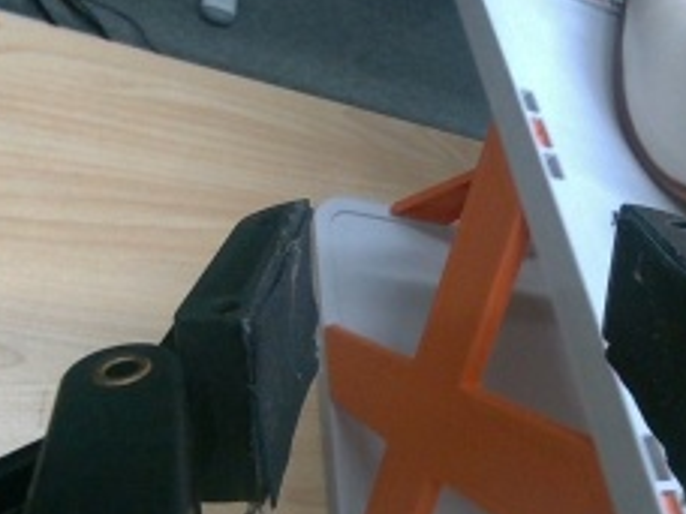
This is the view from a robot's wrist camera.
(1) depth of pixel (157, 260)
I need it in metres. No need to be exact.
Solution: Approx. 0.31 m.
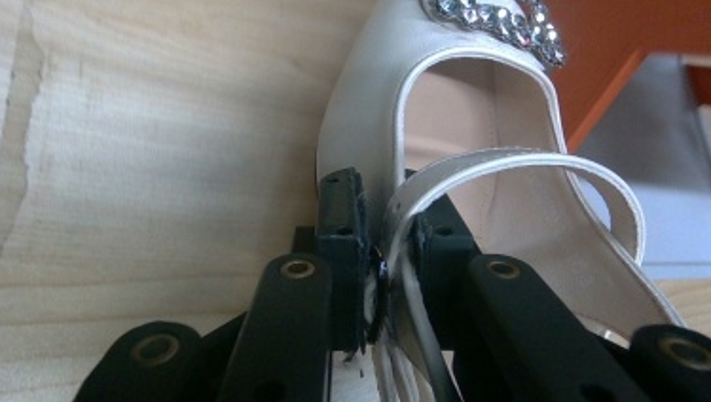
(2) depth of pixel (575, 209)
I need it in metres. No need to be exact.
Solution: Approx. 0.15 m.
